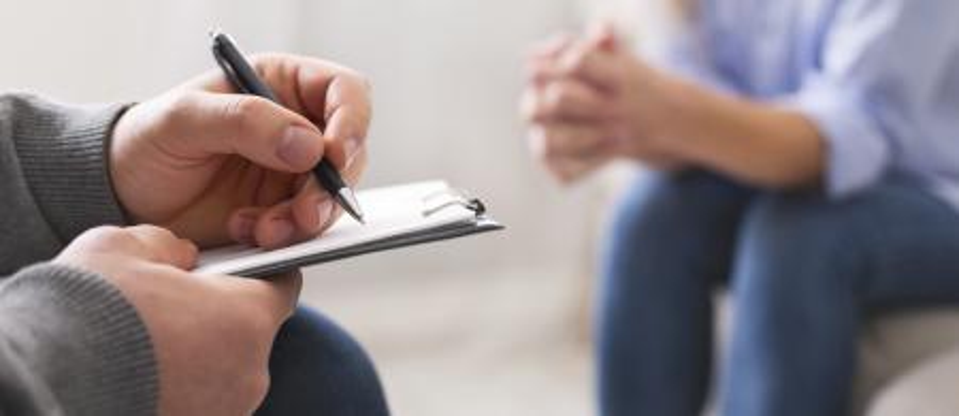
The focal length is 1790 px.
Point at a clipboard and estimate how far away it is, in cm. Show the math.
Location: (369, 237)
Opposite edges: (197, 272), (482, 203)
Span in the image = √((482 - 197)² + (272 - 203)²) = 293 px
Actual span ≈ 17.2 cm
Depth = focal length × actual span / span in the image = 1790 × 17.2 / 293 = 105.1 cm
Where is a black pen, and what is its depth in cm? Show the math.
Location: (263, 90)
Opposite edges: (209, 33), (361, 222)
Span in the image = √((361 - 209)² + (222 - 33)²) = 243 px
Actual span ≈ 15.4 cm
Depth = focal length × actual span / span in the image = 1790 × 15.4 / 243 = 113.4 cm
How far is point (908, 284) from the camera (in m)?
1.532
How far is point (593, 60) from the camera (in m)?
1.664
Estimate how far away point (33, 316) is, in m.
0.948
